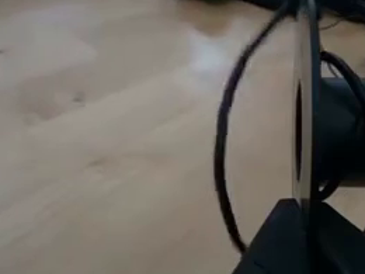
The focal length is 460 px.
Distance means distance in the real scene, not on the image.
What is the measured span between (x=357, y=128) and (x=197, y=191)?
6.00 inches

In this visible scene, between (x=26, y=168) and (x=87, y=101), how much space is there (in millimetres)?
71

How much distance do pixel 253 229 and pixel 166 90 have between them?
5.29 inches

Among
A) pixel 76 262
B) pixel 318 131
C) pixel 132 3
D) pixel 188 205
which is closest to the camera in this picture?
pixel 318 131

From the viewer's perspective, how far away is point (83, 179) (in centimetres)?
24.9

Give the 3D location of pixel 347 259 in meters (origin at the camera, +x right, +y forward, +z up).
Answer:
(0.027, 0.071, -0.020)

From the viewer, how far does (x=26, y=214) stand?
22.4 cm

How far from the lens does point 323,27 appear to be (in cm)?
49.7

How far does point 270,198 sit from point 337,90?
0.505 feet

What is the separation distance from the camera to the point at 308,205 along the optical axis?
0.305ft

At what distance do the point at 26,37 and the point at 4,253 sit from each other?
0.20 m

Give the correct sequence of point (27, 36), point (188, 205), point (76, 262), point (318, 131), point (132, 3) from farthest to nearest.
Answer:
point (132, 3) → point (27, 36) → point (188, 205) → point (76, 262) → point (318, 131)

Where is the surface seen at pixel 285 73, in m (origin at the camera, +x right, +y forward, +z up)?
(0.091, 0.390, 0.055)

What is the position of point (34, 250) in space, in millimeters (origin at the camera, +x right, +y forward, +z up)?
(-62, 209, -49)

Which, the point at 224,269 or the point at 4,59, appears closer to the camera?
the point at 224,269

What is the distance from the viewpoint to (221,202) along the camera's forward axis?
245 mm

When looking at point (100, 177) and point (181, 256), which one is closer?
point (181, 256)

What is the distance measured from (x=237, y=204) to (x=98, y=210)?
73 mm

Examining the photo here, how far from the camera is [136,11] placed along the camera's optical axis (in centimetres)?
43.3

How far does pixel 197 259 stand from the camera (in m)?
0.22

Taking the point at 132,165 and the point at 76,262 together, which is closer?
the point at 76,262

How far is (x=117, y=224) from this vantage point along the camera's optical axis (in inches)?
8.97

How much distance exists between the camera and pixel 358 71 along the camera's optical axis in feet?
1.40
